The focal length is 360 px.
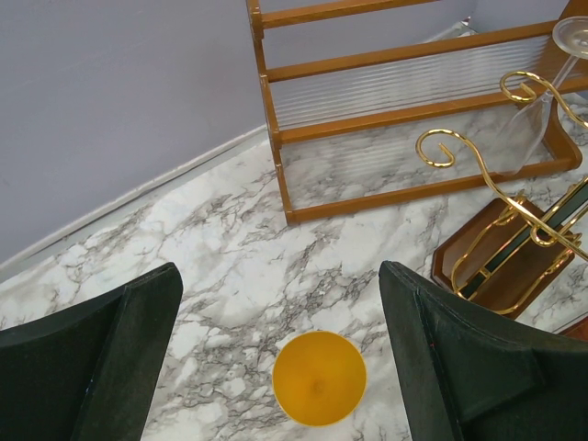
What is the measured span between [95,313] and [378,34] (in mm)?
766

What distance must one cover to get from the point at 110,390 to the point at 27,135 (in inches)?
20.54

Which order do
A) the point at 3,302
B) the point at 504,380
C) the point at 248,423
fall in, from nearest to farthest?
the point at 504,380, the point at 248,423, the point at 3,302

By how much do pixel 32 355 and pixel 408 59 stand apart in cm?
60.4

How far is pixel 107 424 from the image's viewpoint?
3.56 inches

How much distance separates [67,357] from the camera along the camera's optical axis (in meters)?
0.075

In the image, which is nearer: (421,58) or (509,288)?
(509,288)

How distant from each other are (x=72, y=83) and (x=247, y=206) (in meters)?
0.297

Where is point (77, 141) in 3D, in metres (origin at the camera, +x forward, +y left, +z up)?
(0.521, 0.321, 0.123)

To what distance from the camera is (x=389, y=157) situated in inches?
25.30

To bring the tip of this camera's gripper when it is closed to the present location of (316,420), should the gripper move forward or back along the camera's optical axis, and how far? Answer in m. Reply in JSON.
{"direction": "forward", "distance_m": 0.161}

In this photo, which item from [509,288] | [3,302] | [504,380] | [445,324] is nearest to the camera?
[504,380]

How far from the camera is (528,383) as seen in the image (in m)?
0.056

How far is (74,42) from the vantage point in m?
0.430

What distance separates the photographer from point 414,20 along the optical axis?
74.5 centimetres

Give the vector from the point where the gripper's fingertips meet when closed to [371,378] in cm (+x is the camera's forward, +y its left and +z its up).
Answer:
(31.9, -10.4, -18.2)

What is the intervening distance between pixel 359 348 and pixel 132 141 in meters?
0.468

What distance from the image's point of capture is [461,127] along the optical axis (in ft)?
2.187

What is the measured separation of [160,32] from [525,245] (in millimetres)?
597

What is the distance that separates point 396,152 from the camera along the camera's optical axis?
0.646 meters

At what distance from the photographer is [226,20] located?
20.32 inches

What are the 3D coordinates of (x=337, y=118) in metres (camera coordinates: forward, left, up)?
(0.518, -0.058, 0.154)

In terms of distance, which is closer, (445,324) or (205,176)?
(445,324)

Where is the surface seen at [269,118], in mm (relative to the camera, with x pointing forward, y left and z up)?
(468, 36, 139)

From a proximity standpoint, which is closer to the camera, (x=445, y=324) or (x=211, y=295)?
(x=445, y=324)

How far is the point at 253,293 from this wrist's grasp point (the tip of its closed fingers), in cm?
39.8

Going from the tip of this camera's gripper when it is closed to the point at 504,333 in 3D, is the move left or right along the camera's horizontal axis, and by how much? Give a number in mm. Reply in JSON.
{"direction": "right", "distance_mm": 50}
